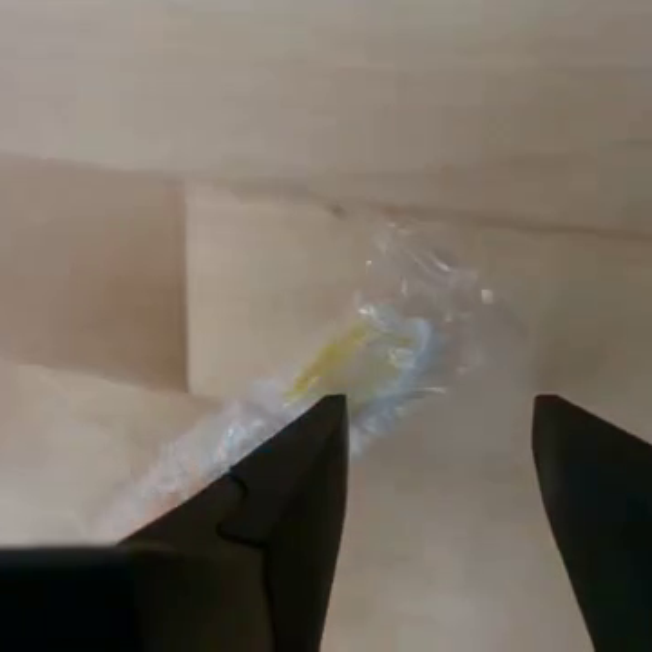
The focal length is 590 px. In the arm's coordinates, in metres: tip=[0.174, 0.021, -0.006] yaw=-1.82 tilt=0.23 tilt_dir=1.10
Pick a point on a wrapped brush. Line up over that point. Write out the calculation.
Wrapped brush: pixel (341, 370)
Spot straight below the gripper: (455, 401)
Gap right in the picture ≈ -0.024 m
Gap up in the picture ≈ 0.004 m
Picture right, in the arm's axes = (cos(yaw), sin(yaw)) = (cos(-1.82), sin(-1.82)) = (-0.247, -0.969)
Picture up, in the arm's axes = (-sin(yaw), cos(yaw)) = (0.969, -0.247)
Move = gap right · picture right + gap up · picture up = -0.024 · (-0.247, -0.969) + 0.004 · (0.969, -0.247) = (0.010, 0.022) m
Target = tip + move = (0.174, 0.021) + (0.010, 0.022) = (0.184, 0.043) m
Length of the move = √(0.010² + 0.022²) = 0.024 m
Lined up before moving (within 0.02 m)? 0.024 ≥ 0.02, so no
